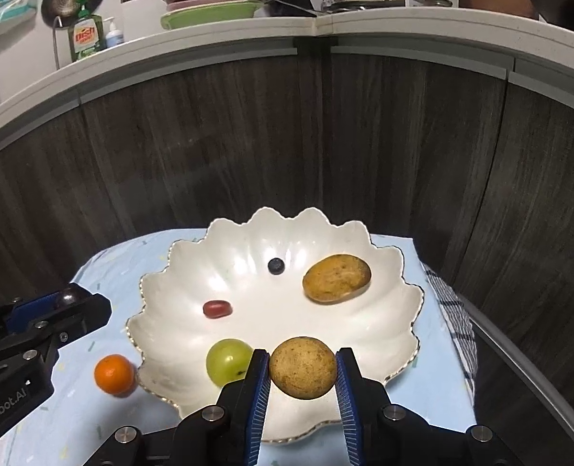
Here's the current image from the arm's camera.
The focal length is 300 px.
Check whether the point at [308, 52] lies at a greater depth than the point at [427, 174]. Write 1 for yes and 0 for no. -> 1
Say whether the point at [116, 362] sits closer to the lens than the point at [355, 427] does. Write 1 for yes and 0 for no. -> 0
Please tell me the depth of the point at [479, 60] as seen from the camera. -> 9 in.
